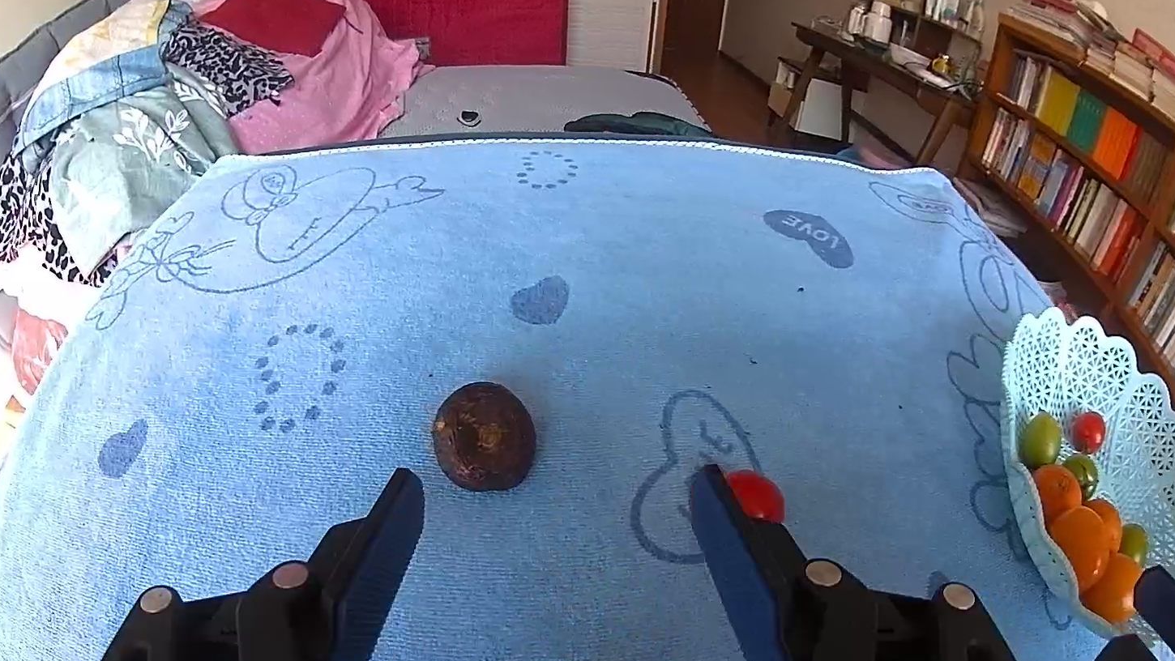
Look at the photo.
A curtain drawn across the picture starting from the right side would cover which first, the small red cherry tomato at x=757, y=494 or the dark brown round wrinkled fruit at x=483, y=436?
The small red cherry tomato.
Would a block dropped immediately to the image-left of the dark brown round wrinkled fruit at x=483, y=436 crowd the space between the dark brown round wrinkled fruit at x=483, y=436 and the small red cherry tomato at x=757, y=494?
No.
